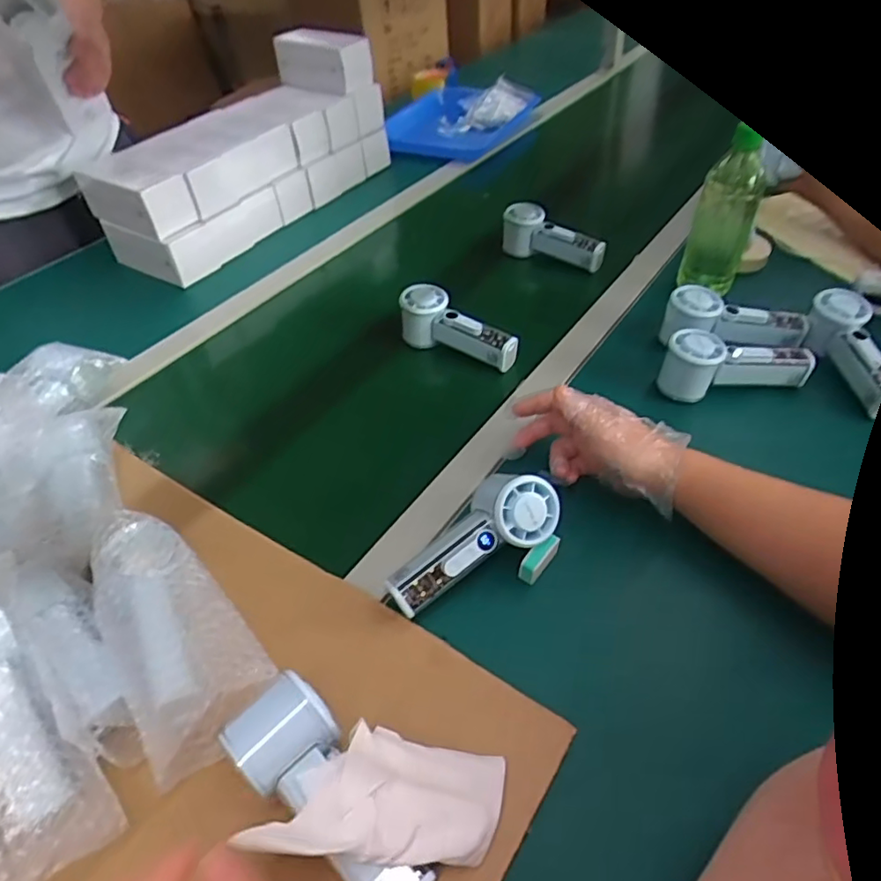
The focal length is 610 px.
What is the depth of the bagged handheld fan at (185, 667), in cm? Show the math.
Edge pixels: (96, 545), (222, 756)
True size ≈ 17.8 cm
Apparent size = √((222 − 96)² + (756 − 545)²) = 246 px
Distance = focal length × true size / apparent size = 610 × 17.8 / 246 = 44.1 cm
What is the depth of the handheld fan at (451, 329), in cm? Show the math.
Edge pixels: (399, 308), (518, 342)
True size ≈ 14.9 cm
Apparent size = √((518 − 399)² + (342 − 308)²) = 124 px
Distance = focal length × true size / apparent size = 610 × 14.9 / 124 = 73.3 cm
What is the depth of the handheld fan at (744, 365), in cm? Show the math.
Edge pixels: (663, 359), (804, 385)
True size ≈ 15.6 cm
Apparent size = √((804 − 663)² + (385 − 359)²) = 143 px
Distance = focal length × true size / apparent size = 610 × 15.6 / 143 = 66.5 cm
